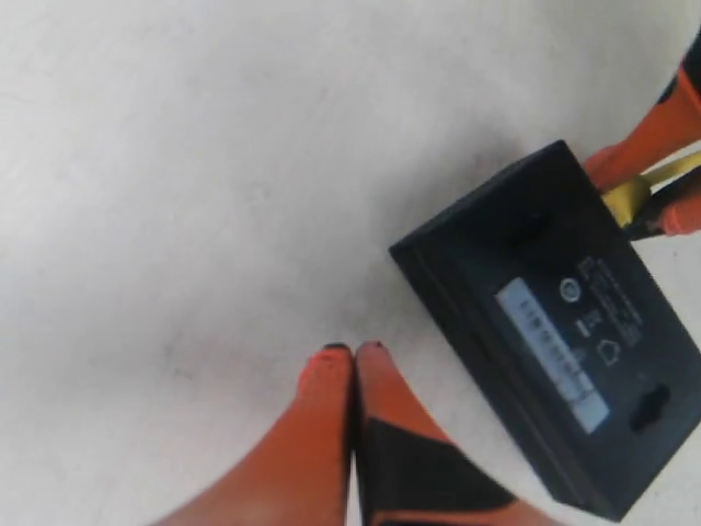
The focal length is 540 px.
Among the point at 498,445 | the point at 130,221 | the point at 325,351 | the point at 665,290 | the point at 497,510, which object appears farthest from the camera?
the point at 665,290

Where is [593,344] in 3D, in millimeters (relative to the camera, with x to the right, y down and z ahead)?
(59, 25, 131)

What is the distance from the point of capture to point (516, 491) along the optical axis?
0.511ft

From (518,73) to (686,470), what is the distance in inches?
5.69

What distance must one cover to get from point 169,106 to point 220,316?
56 millimetres

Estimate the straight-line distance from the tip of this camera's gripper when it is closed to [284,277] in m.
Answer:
0.04

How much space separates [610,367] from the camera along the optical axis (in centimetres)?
13.1

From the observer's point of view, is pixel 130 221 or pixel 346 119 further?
pixel 346 119

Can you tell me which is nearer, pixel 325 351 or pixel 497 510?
pixel 497 510

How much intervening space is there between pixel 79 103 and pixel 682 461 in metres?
0.21

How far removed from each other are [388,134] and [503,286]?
6.2 centimetres

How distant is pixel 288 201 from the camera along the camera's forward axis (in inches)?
5.83

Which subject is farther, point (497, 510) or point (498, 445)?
point (498, 445)

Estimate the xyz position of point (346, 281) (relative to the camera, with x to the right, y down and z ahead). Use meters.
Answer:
(-0.001, 0.012, 0.150)

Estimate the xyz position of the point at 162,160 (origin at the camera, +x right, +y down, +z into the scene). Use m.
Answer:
(-0.047, -0.020, 0.138)

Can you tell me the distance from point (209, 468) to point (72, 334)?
44 mm

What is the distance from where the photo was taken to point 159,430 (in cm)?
12.6

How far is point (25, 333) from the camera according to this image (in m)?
0.12

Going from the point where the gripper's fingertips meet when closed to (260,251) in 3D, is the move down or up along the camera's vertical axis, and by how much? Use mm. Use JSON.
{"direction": "up", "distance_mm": 28}

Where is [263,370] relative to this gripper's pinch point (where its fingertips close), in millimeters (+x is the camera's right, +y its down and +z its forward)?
(-23, 2, 17)

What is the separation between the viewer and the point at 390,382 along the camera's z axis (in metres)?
0.10

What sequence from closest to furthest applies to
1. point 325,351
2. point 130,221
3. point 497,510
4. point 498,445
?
point 497,510 < point 325,351 < point 130,221 < point 498,445

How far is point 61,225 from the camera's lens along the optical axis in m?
0.13

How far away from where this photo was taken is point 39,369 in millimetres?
120

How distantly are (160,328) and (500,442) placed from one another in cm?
10.0

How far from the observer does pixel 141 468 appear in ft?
0.40

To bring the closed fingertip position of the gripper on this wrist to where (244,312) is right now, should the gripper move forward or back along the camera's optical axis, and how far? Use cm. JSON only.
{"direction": "forward", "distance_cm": 1.8}
